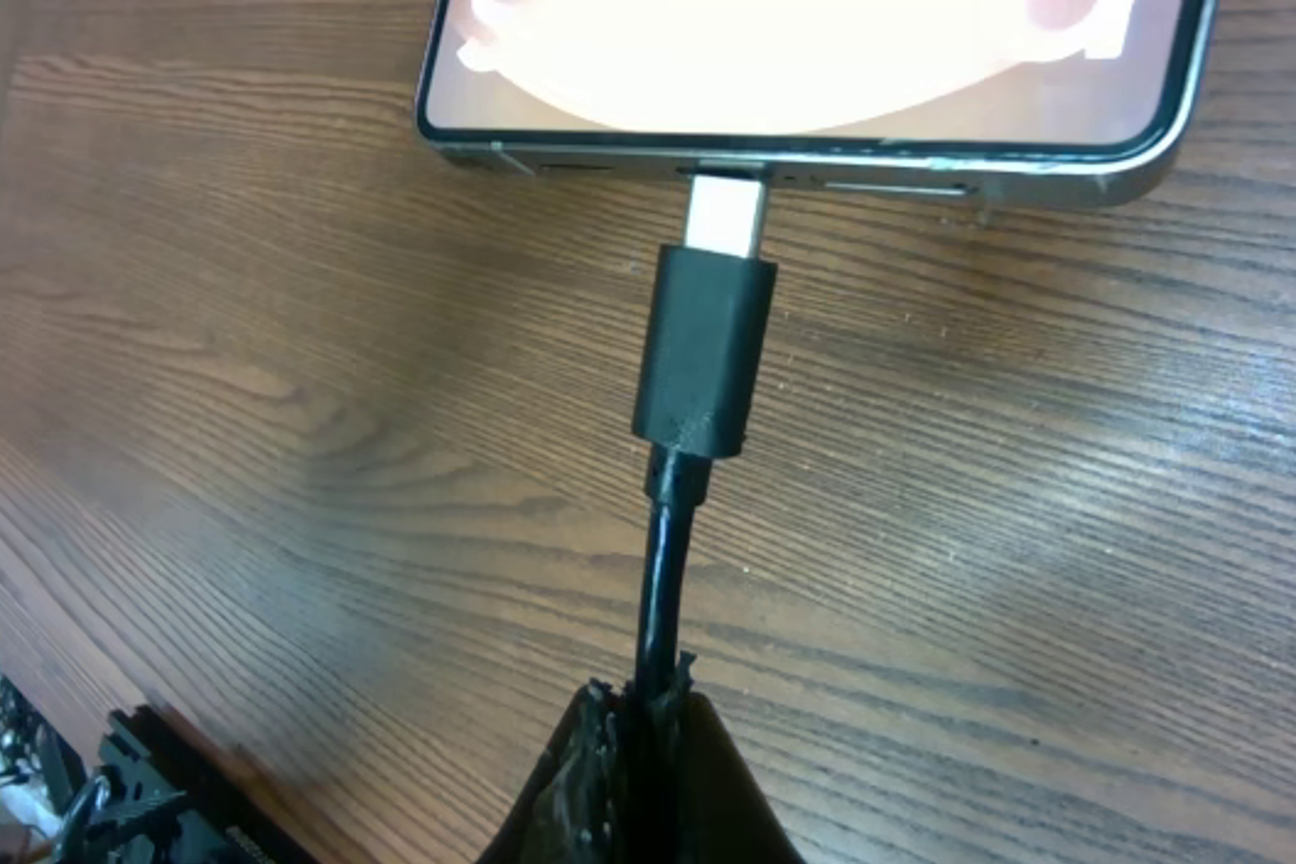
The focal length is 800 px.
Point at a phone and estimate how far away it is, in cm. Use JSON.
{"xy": [995, 101], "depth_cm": 7.0}
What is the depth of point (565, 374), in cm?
32.7
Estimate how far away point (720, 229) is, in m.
0.083
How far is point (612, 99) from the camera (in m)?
0.084
